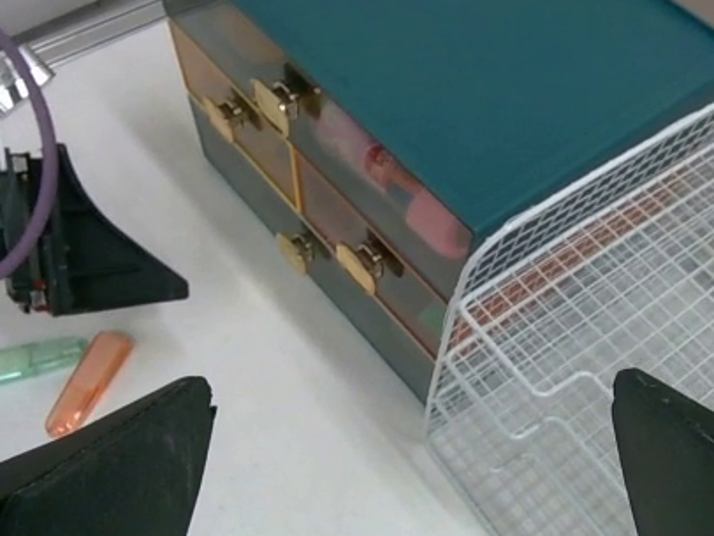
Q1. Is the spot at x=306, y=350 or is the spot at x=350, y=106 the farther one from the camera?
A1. the spot at x=306, y=350

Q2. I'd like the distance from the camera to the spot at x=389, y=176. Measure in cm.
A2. 38.4 cm

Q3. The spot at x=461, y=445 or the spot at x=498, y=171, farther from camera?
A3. the spot at x=461, y=445

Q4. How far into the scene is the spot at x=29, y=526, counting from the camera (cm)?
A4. 8.6 cm

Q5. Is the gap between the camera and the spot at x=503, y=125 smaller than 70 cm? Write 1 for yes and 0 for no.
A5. 1

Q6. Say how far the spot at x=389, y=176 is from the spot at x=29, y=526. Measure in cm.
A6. 31.4 cm

